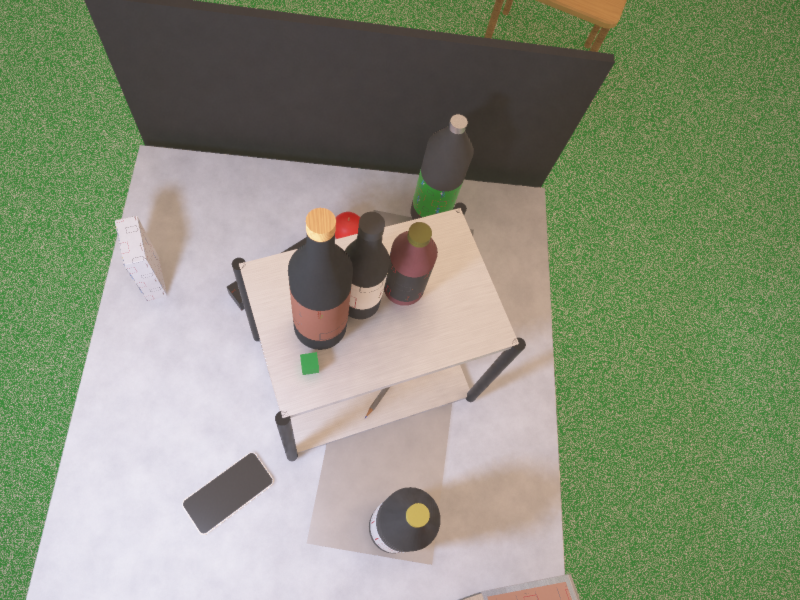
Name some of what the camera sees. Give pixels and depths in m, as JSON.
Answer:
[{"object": "bottle", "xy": [442, 169], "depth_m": 1.158}]

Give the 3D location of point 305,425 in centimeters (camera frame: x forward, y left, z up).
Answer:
(115.7, 17.4, -23.1)

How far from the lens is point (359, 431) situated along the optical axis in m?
1.165

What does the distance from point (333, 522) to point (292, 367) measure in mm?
383

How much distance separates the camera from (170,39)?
1130mm

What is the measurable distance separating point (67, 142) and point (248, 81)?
4.418ft

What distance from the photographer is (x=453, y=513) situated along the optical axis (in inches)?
45.05

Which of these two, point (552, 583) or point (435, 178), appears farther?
point (435, 178)

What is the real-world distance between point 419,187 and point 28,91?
1811 millimetres

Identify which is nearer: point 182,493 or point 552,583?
point 552,583

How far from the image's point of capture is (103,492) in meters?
1.089

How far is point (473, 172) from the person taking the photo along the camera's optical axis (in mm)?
1466

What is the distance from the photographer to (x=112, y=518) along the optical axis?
42.32 inches

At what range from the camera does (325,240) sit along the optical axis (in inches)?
25.13

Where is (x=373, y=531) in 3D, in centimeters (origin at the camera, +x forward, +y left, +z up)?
(103.0, 4.3, -38.0)

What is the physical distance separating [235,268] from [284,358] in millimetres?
157

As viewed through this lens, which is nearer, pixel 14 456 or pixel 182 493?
pixel 182 493

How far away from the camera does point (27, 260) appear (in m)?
2.043
